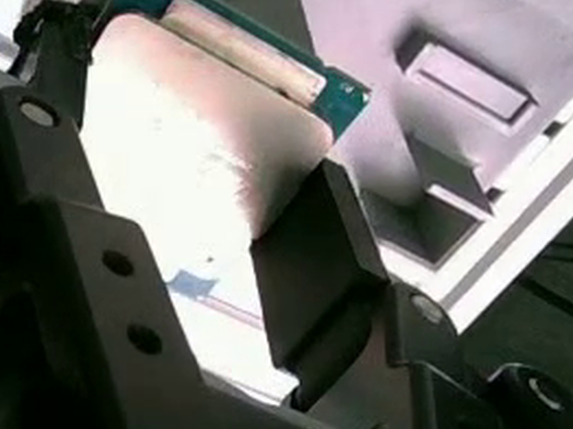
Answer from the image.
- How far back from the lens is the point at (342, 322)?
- 13.6 centimeters
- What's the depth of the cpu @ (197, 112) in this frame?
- 14.3 centimeters
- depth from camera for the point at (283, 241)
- 15.5 centimeters
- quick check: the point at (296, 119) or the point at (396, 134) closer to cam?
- the point at (296, 119)
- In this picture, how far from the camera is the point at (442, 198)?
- 36.7 centimeters
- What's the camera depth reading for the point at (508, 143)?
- 40.2 centimeters
